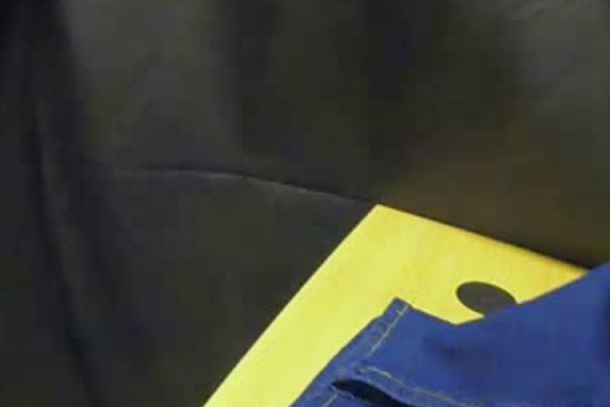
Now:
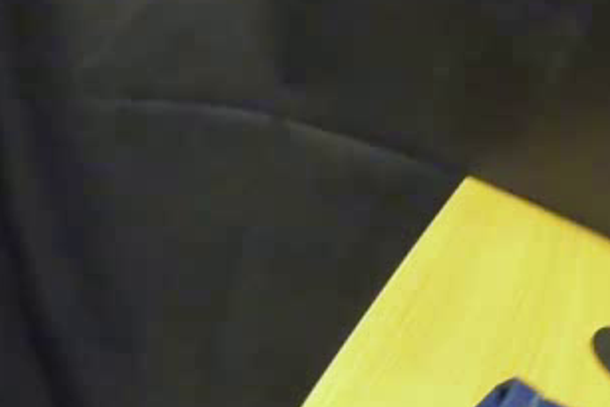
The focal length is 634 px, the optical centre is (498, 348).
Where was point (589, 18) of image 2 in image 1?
[432, 88]
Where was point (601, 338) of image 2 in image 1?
[463, 288]
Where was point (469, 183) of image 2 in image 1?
[378, 208]
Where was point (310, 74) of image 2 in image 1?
[261, 145]
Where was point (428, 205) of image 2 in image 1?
[347, 226]
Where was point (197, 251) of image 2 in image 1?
[195, 277]
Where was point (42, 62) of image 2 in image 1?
[73, 148]
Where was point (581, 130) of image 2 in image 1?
[441, 162]
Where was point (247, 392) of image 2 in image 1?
hidden
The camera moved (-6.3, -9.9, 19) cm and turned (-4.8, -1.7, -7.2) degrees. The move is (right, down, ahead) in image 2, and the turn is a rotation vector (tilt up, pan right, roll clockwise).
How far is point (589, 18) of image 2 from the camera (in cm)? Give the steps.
Same point in image 1: (432, 88)
Lens distortion: too large to triangulate
Depth by eye ≈ 33.5 cm
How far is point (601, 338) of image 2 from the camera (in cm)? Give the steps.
Same point in image 1: (463, 288)
Lens distortion: too large to triangulate
Depth by eye ≈ 35.7 cm
